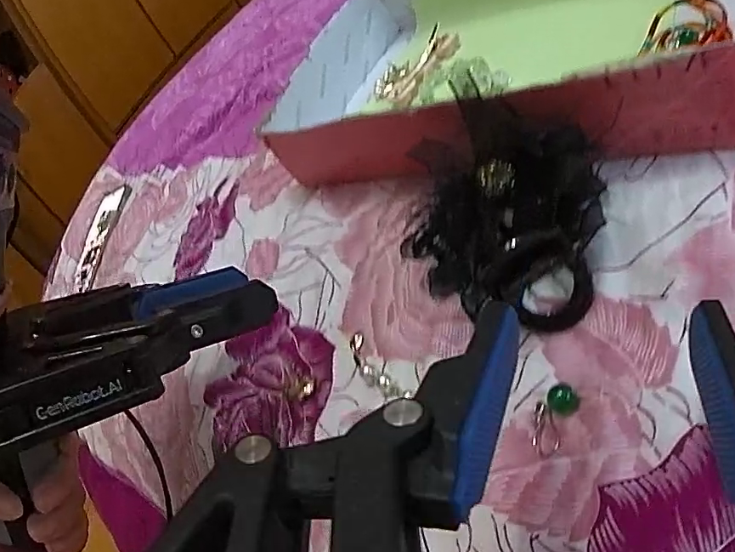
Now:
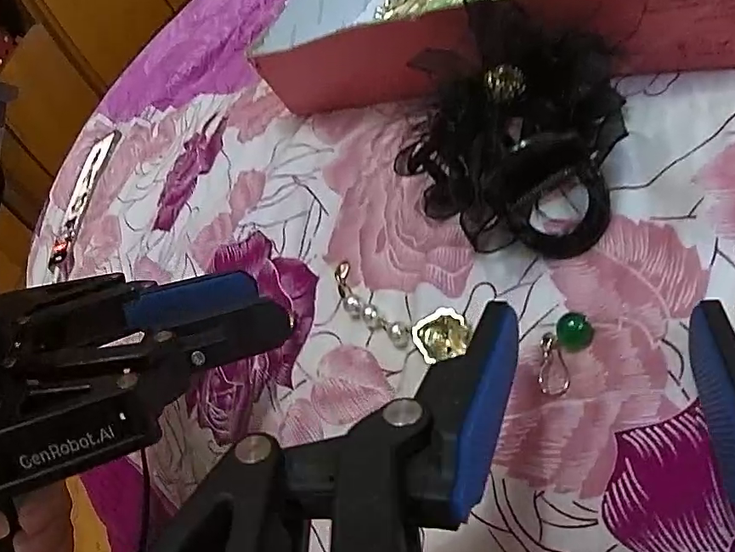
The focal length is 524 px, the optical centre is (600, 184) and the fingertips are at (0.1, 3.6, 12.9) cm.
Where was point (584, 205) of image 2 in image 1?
[570, 285]
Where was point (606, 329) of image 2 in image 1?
[590, 397]
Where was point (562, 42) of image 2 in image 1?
[547, 139]
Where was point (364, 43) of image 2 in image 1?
[365, 131]
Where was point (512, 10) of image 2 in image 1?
[501, 108]
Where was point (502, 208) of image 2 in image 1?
[497, 293]
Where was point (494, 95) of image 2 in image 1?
[486, 191]
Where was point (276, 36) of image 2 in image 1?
[282, 114]
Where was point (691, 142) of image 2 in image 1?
[664, 227]
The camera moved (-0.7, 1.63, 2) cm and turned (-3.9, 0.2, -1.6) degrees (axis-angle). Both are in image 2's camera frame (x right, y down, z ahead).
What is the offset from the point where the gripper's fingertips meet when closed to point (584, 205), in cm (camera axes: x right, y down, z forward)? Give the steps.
Match in image 1: (570, 285)
Lens distortion: small
With the camera's turn undone = (570, 285) rotated by (3.9, -0.2, 1.6) degrees = (566, 248)
Shift in y = 248 - 205 = 43 px
Pixels from centre = 248 - 184 = 64 px
Depth = (focal length * move down - pixels from centre * move ahead) / shift = (524 * 1.63 - 64 * 2) / 43 = (854.12 - 128) / 43 = 726.12 / 43 = 16.9 cm
Right of the camera = (x - centre x) * depth / focal length = (584 - 600) * 16.9 / 524 = -0.5 cm
Down from the camera = (y - centre y) * depth / focal length = (205 - 184) * 16.9 / 524 = 0.7 cm
From the fingertips = (right, down, depth) - fingertips = (-0.5, 0.7, 16.9) - (0.1, 3.6, 12.9) = (-0.6, -2.9, 4.0) cm
Between the fingers? no
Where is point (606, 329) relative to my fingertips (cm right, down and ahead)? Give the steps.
Match in image 1: (590, 397)
Lens distortion: too large to triangulate
Depth ~ 13.6 cm
Right of the camera = (x - centre x) * depth / focal length = (606 - 600) * 13.6 / 524 = 0.2 cm
Down from the camera = (y - centre y) * depth / focal length = (329 - 184) * 13.6 / 524 = 3.8 cm
From the fingertips = (right, down, depth) - fingertips = (0.2, 3.8, 13.6) - (0.1, 3.6, 12.9) = (0.1, 0.2, 0.7) cm
Between the fingers? maybe
